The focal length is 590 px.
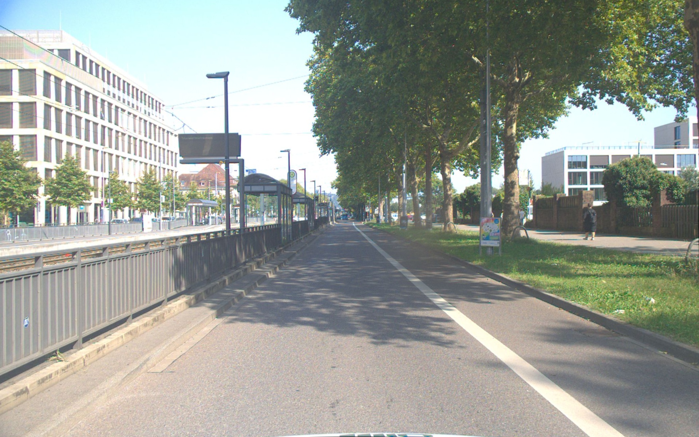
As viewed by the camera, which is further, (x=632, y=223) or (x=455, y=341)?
(x=632, y=223)

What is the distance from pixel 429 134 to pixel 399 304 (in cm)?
3588

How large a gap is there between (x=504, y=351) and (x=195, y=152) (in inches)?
473

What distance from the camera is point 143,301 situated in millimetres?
7644

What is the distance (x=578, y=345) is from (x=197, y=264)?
6520mm

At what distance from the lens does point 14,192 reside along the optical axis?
166 ft

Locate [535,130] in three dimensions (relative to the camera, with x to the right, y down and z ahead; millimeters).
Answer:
(12973, -5812, 42244)

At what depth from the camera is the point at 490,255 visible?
17.8m

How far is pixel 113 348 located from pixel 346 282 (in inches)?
293

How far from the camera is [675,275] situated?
11.2 meters

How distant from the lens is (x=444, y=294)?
11.1m

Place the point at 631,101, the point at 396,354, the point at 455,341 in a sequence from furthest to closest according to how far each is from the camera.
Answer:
the point at 631,101 > the point at 455,341 > the point at 396,354

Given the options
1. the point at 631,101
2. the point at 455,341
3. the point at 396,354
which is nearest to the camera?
the point at 396,354

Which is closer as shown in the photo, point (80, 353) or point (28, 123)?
point (80, 353)

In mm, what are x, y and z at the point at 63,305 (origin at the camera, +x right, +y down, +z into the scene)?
(-2693, 795, 5428)

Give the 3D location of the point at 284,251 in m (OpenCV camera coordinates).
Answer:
(-2.85, 1.41, 23.54)

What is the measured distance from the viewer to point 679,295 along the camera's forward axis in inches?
368

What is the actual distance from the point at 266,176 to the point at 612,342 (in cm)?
2222

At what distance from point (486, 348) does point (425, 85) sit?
70.1 ft

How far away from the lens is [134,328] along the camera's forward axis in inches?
272

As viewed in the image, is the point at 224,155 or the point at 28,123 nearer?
the point at 224,155

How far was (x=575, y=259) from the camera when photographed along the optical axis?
16296 millimetres

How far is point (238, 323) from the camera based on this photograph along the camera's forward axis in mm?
8581
